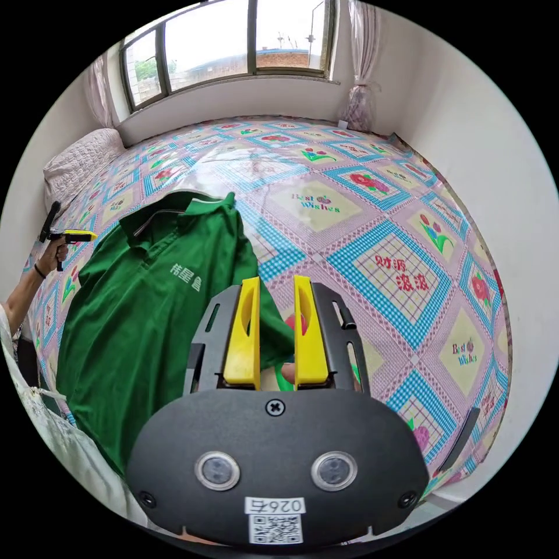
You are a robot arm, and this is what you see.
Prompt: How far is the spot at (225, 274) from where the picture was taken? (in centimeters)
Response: It's about 28.6 cm away.

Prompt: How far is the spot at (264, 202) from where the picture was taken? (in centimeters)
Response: It's about 39.9 cm away.

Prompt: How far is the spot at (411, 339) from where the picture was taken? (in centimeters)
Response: It's about 24.2 cm away.

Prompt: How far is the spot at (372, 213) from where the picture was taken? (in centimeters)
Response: It's about 39.3 cm away.

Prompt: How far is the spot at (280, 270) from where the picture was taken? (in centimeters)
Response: It's about 30.8 cm away.

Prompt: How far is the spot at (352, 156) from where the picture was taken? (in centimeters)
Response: It's about 58.9 cm away.

